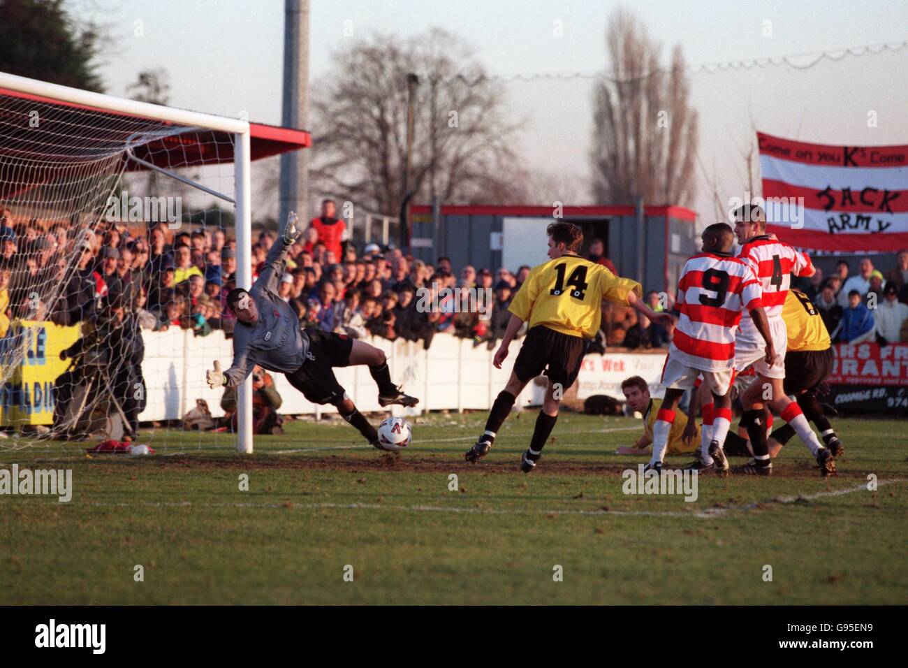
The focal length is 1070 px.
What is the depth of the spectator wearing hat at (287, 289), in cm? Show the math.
Endpoints: (288, 272), (285, 301)
Actual span ≈ 38.5 cm
Apparent span = √((288 - 285)² + (301 - 272)²) = 29 px
Depth = focal length × actual span / apparent span = 1070 × 38.5 / 29 = 1420.5 cm
